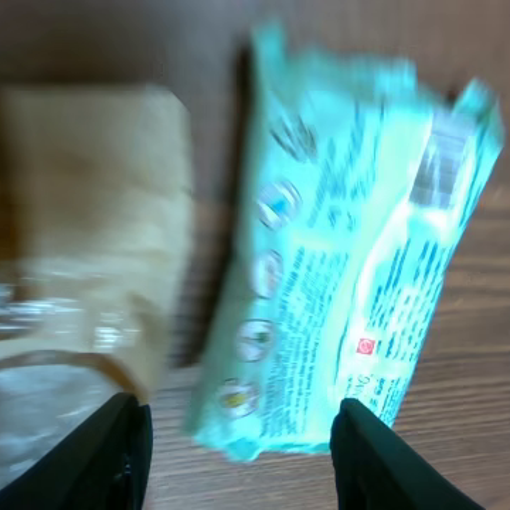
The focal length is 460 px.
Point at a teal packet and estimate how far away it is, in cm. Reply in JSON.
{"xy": [370, 157], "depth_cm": 11.9}
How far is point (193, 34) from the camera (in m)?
0.121
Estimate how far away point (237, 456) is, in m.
0.143
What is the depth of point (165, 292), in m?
0.143
